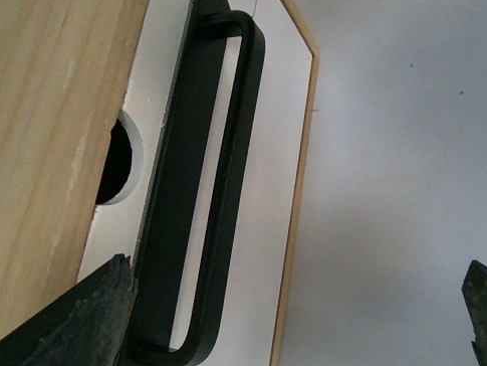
Question: The handle located at (146, 356): how far in front of the fingers, along the direction the hand points?
(A) 1.0 inches
(B) 2.8 inches
(C) 1.7 inches
Answer: A

Question: Is the handle located at (146, 356) rightward of where the gripper currently is?
(A) Yes
(B) No
Answer: B

